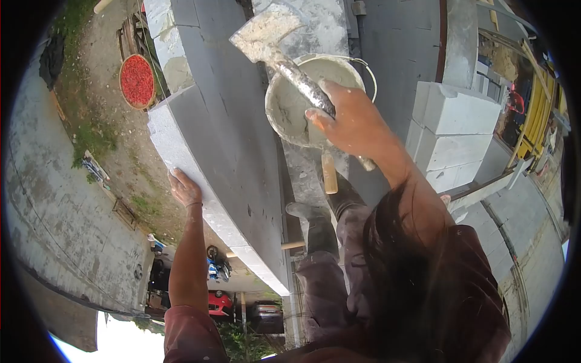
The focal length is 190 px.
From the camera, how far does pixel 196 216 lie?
452mm

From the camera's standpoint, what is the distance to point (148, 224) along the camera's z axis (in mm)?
4444

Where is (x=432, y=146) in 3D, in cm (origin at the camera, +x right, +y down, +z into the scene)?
(61.8, -14.5, 64.2)

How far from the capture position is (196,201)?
0.475 meters

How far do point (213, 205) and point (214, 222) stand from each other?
97mm

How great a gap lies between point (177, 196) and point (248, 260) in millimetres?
521

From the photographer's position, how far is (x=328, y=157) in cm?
51.1

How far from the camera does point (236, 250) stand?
2.504 feet

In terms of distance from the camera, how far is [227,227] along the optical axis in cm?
63.4

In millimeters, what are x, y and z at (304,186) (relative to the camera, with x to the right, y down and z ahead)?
(65, 36, 974)

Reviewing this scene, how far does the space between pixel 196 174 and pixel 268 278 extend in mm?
870

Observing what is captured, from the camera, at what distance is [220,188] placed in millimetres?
560

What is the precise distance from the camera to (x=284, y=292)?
4.305 feet

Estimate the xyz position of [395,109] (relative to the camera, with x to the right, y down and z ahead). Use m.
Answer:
(1.242, -0.842, 1.881)

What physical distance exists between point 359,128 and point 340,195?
0.403 meters

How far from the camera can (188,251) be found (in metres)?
0.347
